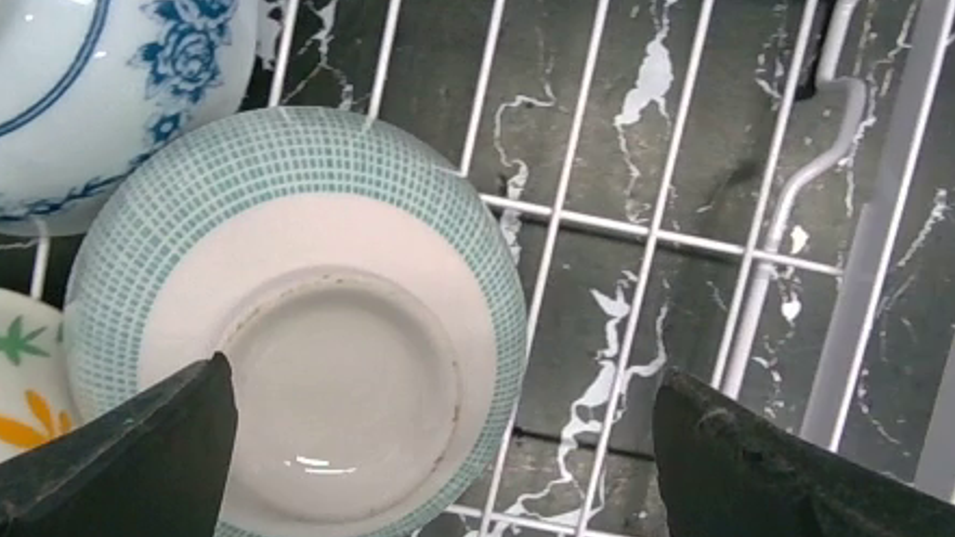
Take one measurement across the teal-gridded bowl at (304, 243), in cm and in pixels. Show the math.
Actual size ~ 9.9 cm
Edge pixels: (142, 166), (464, 488)
Apparent size = sqrt((464 - 142)**2 + (488 - 166)**2) = 455 px
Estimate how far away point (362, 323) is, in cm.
16.0
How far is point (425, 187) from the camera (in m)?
0.183
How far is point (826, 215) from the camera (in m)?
0.266
